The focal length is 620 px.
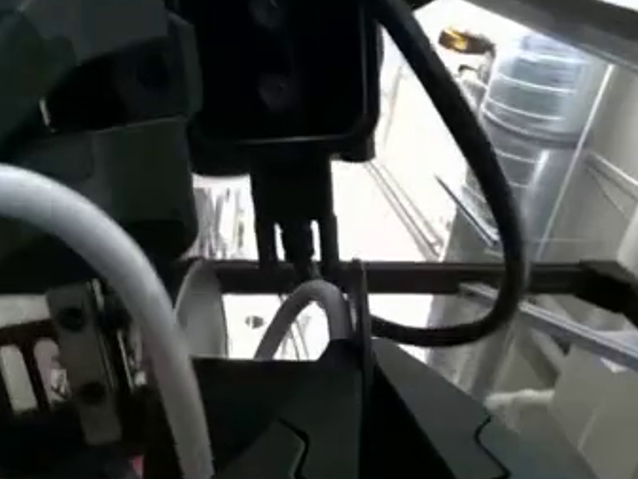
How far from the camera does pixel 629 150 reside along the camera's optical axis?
8.522ft

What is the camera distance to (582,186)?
2862mm

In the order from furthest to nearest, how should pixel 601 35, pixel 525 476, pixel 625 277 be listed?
pixel 601 35
pixel 625 277
pixel 525 476

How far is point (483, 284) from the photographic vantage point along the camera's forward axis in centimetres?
78.1

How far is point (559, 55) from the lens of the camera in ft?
8.27

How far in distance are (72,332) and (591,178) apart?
3001mm

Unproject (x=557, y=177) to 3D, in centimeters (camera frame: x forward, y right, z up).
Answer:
(277.8, 106.2, 27.6)

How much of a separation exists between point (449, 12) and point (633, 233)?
1919 mm

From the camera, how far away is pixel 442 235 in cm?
368.9

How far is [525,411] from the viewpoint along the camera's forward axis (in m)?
2.50

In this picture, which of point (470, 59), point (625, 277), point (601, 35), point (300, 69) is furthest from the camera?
point (470, 59)

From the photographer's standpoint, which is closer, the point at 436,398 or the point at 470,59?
the point at 436,398

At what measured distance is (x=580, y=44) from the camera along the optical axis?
71.17 inches

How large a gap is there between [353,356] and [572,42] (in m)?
1.99

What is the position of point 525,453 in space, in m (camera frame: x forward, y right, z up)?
(0.064, 0.022, -0.023)

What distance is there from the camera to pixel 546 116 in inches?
104.06

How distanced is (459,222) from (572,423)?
4.048 ft

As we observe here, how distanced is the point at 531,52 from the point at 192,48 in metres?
2.71

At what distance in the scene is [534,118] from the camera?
8.738 feet

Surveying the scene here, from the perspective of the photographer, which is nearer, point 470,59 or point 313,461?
point 313,461

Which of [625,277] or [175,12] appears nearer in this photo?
[175,12]

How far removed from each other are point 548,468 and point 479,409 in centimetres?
1.5

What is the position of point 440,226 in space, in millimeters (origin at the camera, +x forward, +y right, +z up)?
(3738, 727, 76)
